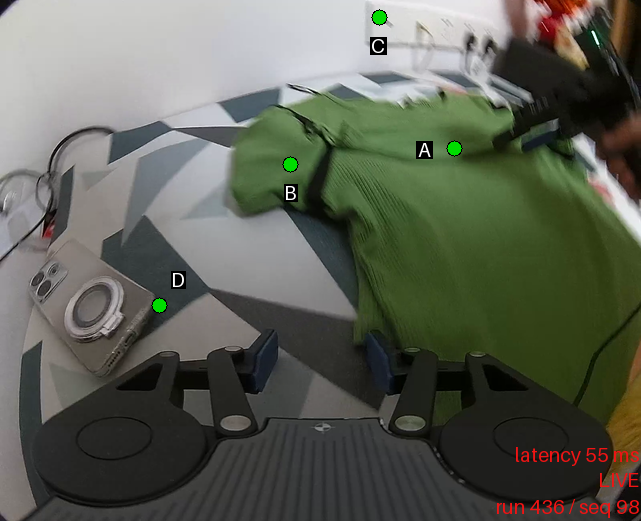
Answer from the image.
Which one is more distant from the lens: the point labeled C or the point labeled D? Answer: the point labeled C
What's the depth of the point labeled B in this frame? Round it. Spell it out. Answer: twenty-three centimetres
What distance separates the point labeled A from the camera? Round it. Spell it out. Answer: twenty-nine centimetres
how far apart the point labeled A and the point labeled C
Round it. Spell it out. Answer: thirty-six centimetres
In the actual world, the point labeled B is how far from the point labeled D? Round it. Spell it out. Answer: fifteen centimetres
